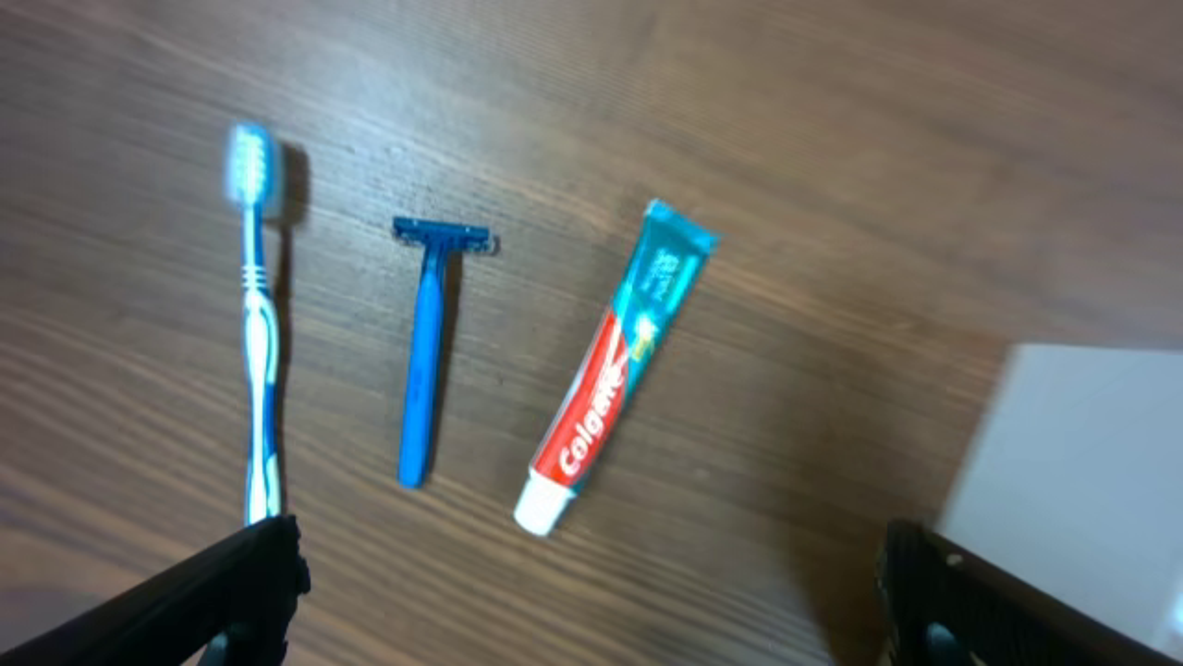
To reach the blue razor at (446, 239), which way would the blue-and-white toothbrush at (252, 156) need to slide across the image, right or left?

Right

is the teal toothpaste tube at (675, 243) too wide for a gripper opening of 5 centimetres?

No

When the teal toothpaste tube at (675, 243) is moved to the blue-and-white toothbrush at (252, 156), does it go right or left in the photo?

Left

